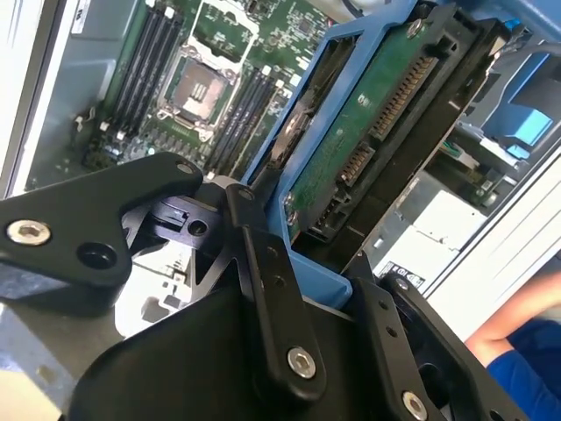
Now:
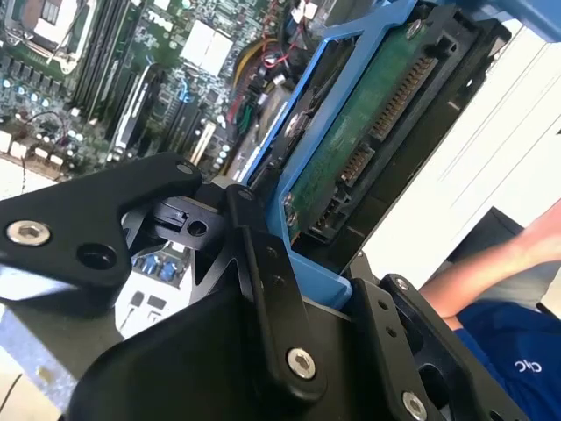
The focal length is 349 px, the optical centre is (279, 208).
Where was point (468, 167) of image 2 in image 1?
[544, 213]
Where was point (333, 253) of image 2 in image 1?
moved
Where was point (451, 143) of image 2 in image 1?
[531, 193]
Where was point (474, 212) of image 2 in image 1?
[545, 252]
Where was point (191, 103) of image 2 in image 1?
hidden
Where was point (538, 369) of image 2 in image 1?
out of view
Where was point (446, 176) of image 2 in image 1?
[523, 222]
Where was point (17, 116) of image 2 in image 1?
hidden
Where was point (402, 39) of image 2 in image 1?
on the gripper
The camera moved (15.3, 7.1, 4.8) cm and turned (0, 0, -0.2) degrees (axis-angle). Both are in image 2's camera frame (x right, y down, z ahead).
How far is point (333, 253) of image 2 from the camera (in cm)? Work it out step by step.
Match in image 1: it moved, so can't triangulate
Depth by eye: about 11.8 cm
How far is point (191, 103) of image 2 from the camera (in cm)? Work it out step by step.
Match in image 1: hidden, so can't triangulate
Depth by eye: about 42.6 cm
